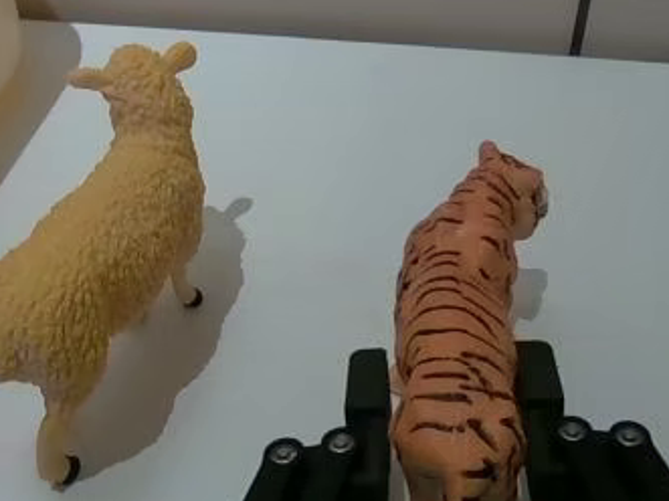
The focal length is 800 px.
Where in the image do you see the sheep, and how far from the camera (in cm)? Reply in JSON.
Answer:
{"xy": [102, 245], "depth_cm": 16.7}

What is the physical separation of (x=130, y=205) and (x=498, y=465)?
0.303 feet

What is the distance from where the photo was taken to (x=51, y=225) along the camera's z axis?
0.557 ft

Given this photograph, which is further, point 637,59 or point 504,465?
point 637,59

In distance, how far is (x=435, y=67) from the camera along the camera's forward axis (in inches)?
11.51

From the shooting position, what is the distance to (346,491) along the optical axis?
0.146m

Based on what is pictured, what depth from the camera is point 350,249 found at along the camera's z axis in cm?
23.6

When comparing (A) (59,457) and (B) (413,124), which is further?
(B) (413,124)

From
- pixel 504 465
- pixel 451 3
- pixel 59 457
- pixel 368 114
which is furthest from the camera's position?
pixel 451 3

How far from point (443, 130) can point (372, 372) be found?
12.6 centimetres

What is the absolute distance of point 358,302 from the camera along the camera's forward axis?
0.223 metres

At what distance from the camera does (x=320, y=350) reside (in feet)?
0.697

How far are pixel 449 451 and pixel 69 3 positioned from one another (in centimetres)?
26.7

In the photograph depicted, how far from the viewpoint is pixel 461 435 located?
0.477 feet

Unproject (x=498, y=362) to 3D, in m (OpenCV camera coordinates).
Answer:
(0.032, 0.022, 0.154)

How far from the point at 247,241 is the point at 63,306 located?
85 millimetres

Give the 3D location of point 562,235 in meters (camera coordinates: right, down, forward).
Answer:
(0.070, -0.005, 0.238)

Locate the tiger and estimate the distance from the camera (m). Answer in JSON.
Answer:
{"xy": [465, 306], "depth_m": 0.159}

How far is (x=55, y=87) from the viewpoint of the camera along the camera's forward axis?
11.15 inches
